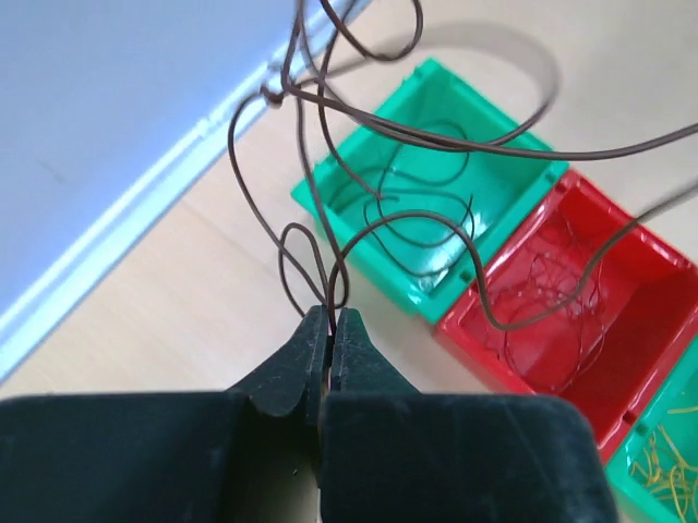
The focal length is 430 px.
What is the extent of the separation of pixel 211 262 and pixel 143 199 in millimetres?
79

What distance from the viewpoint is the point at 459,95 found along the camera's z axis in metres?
0.325

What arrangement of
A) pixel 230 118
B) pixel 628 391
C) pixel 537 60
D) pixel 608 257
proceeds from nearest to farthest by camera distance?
pixel 628 391 < pixel 608 257 < pixel 230 118 < pixel 537 60

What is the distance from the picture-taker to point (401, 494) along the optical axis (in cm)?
3.0

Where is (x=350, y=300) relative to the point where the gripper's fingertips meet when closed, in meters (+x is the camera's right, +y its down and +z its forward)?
(0.005, 0.009, 0.178)

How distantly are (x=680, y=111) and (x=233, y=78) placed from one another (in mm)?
399

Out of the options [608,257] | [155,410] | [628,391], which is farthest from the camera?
[608,257]

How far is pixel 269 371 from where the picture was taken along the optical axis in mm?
89

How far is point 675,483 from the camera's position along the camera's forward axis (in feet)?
1.000

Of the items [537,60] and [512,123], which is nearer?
[512,123]

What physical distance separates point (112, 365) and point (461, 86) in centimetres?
33.1

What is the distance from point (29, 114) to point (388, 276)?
0.226 m

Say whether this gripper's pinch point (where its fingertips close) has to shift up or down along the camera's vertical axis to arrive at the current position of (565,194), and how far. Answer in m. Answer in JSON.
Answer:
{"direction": "up", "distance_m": 0.066}

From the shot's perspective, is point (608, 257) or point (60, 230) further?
point (608, 257)

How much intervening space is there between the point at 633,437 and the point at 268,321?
245 mm

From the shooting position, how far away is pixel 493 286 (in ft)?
1.092

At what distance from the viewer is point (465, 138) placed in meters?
0.349

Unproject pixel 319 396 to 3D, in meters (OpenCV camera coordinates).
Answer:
(-0.006, 0.023, 0.075)

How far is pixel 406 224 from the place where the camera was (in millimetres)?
343

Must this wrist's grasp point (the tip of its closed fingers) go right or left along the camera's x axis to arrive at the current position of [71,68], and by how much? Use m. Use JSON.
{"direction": "left", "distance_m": 0.151}

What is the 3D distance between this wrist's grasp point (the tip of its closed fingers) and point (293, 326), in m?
0.176

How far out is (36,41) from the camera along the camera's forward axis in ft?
0.698

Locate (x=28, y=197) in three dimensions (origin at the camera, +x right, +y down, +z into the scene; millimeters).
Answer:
(-204, -44, 266)

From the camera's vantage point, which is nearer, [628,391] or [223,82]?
[628,391]

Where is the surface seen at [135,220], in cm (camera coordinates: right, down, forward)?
(-17.1, -3.7, 33.5)

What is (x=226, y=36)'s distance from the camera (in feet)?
1.061

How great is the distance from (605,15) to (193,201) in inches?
16.49
